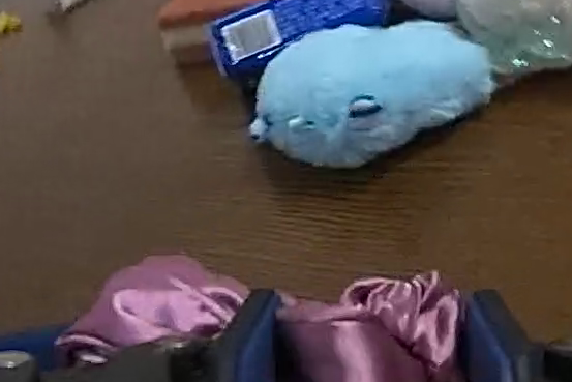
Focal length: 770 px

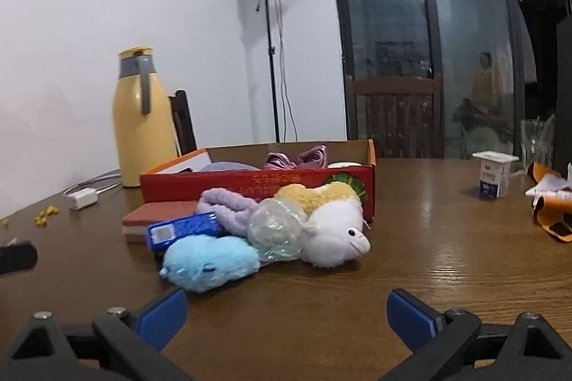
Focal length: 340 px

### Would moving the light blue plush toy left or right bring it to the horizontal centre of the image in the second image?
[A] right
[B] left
A

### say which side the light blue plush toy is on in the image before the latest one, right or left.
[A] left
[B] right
B

